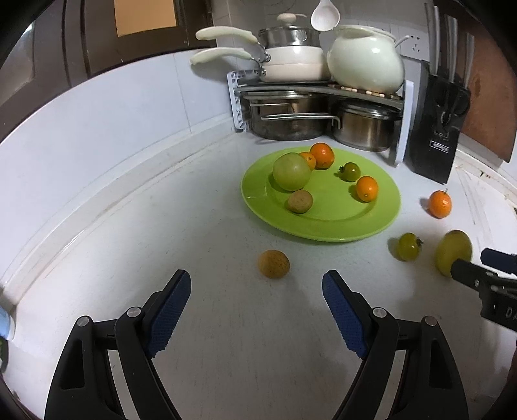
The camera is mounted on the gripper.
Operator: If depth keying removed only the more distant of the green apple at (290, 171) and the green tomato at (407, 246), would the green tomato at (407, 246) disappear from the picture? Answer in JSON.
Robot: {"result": "no"}
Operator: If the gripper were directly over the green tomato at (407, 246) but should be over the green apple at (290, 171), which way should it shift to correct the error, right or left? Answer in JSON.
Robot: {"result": "left"}
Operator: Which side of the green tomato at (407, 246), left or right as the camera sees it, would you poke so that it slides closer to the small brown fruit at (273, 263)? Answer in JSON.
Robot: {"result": "right"}
